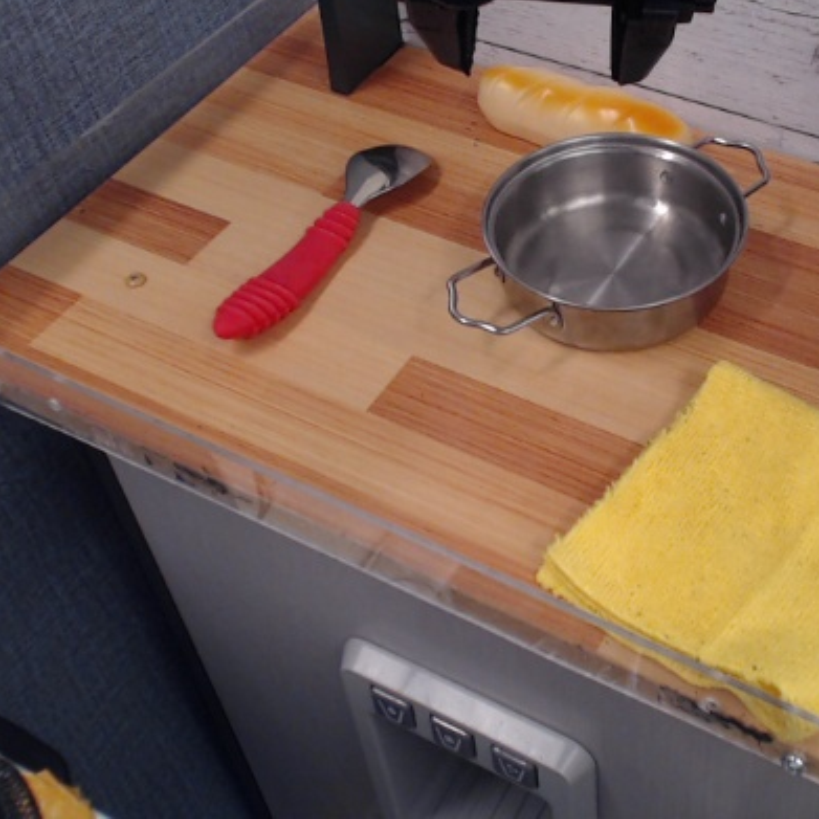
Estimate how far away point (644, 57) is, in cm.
39.2
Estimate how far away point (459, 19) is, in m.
0.387
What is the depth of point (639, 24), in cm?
37.0
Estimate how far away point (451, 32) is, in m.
0.383
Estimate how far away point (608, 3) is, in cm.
37.9
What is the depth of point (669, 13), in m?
0.367
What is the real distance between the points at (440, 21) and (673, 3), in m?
0.069
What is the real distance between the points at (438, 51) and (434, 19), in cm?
2.3
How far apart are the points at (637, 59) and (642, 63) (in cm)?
0.3
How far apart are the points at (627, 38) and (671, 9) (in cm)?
1.9
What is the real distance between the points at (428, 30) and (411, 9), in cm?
1.2
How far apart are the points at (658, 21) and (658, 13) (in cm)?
0.3
